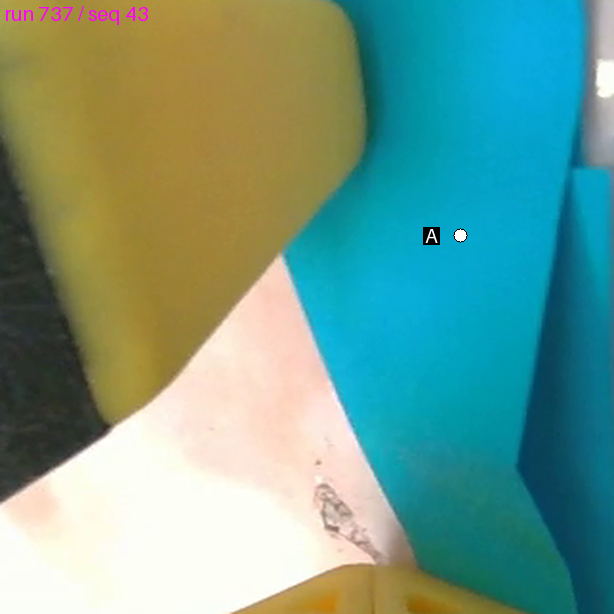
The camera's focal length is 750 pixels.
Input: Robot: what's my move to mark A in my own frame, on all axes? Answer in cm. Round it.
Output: right: 1, up: 5 and forward: 0
